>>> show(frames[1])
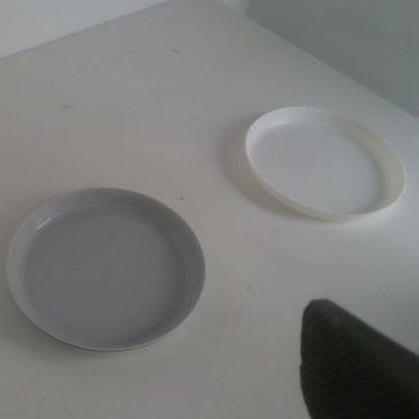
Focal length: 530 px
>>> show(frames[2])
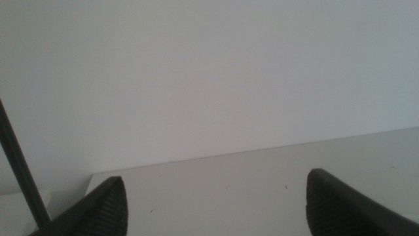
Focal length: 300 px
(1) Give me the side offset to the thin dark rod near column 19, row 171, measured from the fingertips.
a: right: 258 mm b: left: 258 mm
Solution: b
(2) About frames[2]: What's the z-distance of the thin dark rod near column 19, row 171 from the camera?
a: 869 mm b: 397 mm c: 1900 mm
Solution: b
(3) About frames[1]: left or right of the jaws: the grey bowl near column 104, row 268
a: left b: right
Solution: a
